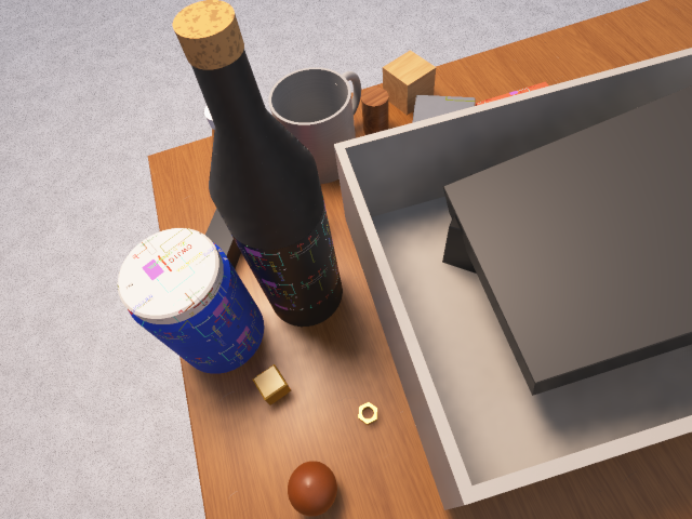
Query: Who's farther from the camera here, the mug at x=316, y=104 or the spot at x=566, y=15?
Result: spot at x=566, y=15
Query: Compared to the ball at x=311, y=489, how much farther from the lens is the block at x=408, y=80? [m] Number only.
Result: 0.207
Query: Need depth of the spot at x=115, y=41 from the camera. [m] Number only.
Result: 2.097
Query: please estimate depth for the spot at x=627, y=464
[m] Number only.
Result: 0.375
